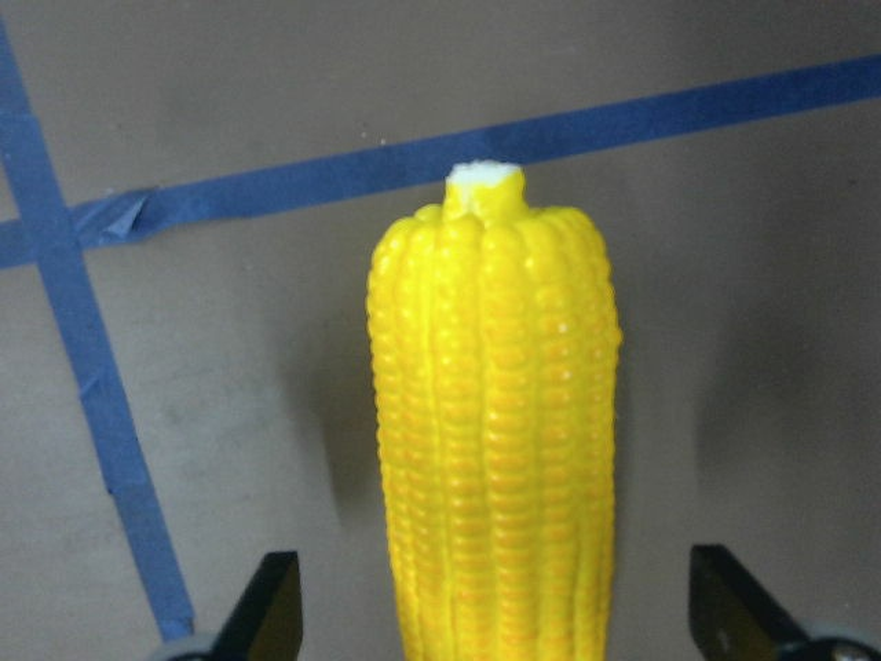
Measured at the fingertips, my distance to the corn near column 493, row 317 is 0.07 metres.
